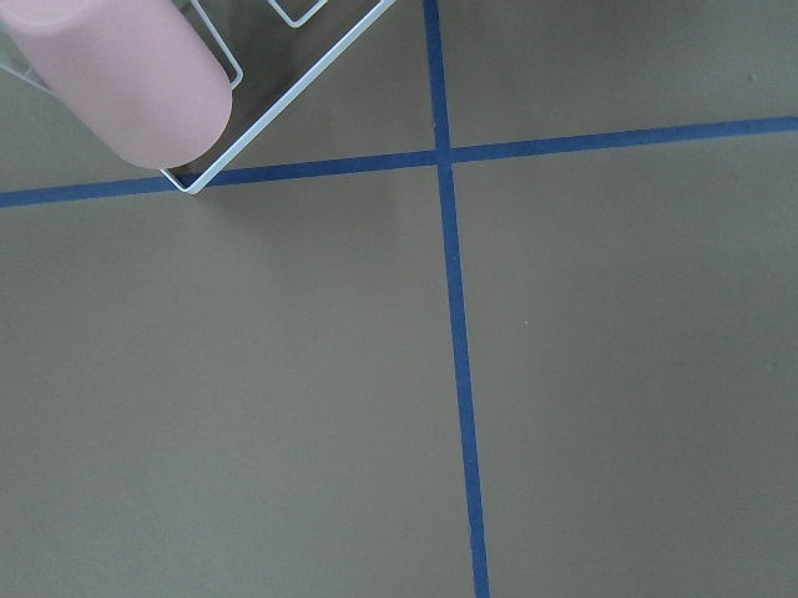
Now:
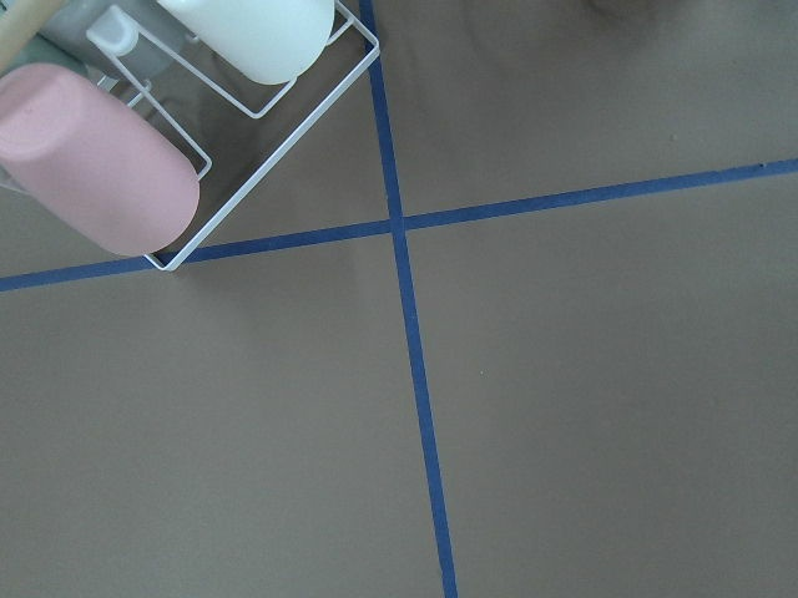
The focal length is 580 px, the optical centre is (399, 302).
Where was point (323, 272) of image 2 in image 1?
[360, 204]
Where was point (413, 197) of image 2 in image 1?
[462, 127]
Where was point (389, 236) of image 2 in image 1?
[434, 168]
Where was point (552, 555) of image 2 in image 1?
[587, 517]
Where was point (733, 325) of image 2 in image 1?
out of view
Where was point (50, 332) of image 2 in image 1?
[59, 254]
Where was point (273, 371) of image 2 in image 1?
[300, 309]
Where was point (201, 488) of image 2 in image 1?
[218, 430]
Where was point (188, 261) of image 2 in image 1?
[213, 184]
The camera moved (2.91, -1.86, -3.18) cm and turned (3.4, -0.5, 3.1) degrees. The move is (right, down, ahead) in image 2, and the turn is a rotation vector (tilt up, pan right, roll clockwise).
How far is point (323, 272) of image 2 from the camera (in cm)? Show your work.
Match in image 1: (360, 204)
Lens distortion: small
Without the rotation = (360, 204) rotated by (-3.4, 0.5, -3.1) degrees = (361, 241)
Parallax in x = 361 - 323 = 38 px
Pixels from centre = 361 - 399 = -38 px
Depth = (focal length * move right - pixels from centre * move ahead) / parallax = (580 * 2.91 - (-38) * (-3.18)) / 38 = (1687.8 - 120.84) / 38 = 1566.96 / 38 = 41.2 cm
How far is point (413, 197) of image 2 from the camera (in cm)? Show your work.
Match in image 1: (462, 127)
Lens distortion: small
Without the rotation = (462, 127) rotated by (-3.4, 0.5, -3.1) degrees = (458, 161)
Parallax in x = 458 - 413 = 45 px
Pixels from centre = 458 - 399 = 59 px
Depth = (focal length * move right - pixels from centre * move ahead) / parallax = (580 * 2.91 - 59 * (-3.18)) / 45 = (1687.8 - (-187.62)) / 45 = 1875.42 / 45 = 41.7 cm
